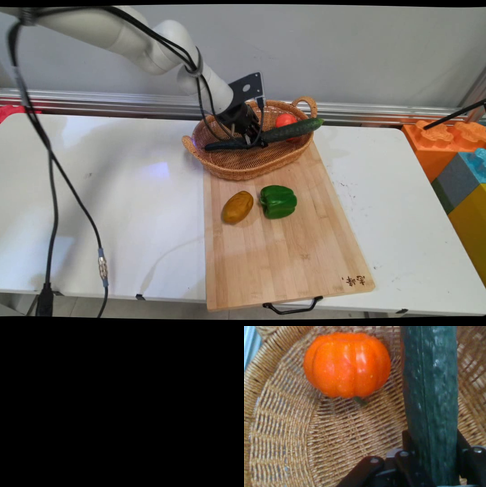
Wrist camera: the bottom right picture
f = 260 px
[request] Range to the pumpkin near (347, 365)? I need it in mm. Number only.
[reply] 228
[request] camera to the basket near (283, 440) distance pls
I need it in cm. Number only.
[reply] 28
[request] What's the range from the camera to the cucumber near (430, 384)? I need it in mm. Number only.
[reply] 145
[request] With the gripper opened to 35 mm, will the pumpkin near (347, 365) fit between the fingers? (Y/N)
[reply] N
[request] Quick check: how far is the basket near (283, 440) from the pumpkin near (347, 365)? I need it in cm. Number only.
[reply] 12
